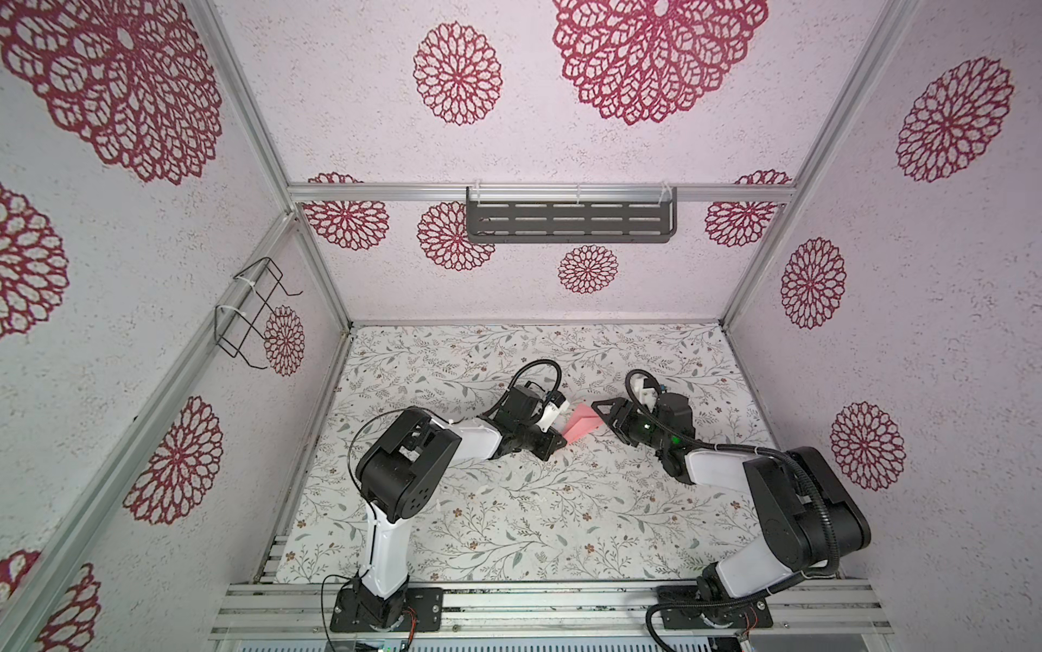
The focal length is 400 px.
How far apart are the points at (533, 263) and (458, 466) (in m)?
0.583
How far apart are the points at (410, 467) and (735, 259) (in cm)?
104.0
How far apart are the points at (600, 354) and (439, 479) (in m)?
0.722
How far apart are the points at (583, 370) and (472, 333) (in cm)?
34.9
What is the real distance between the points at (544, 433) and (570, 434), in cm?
10.4
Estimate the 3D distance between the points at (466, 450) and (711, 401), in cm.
72.1
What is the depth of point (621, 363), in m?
1.148
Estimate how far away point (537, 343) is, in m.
1.191
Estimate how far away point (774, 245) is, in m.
1.043
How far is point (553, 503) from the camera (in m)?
0.888
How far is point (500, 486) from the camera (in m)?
0.912
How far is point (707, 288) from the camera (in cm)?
119.0
